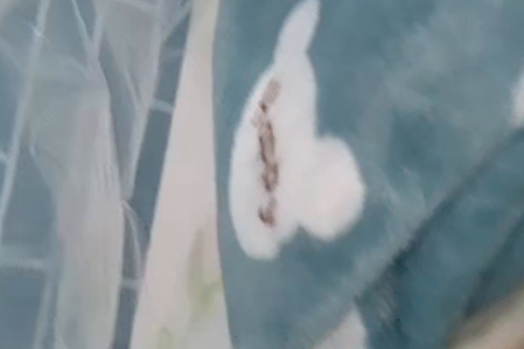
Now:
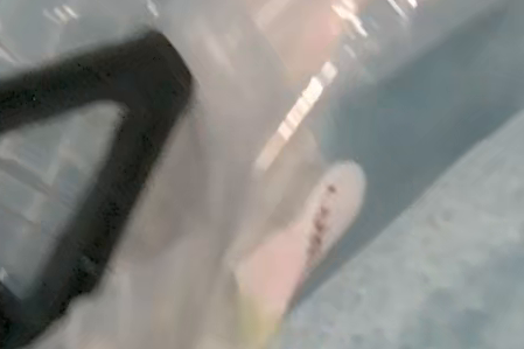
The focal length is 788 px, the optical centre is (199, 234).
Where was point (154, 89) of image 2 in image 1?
moved
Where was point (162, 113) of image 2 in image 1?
moved
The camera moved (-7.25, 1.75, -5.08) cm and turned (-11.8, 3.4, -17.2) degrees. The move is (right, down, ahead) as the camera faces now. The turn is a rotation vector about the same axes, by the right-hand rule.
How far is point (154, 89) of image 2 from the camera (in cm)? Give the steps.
Match in image 1: it moved, so can't triangulate
Depth ≈ 14.5 cm
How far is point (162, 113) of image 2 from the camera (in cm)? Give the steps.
Match in image 1: it moved, so can't triangulate
Depth ≈ 14.6 cm
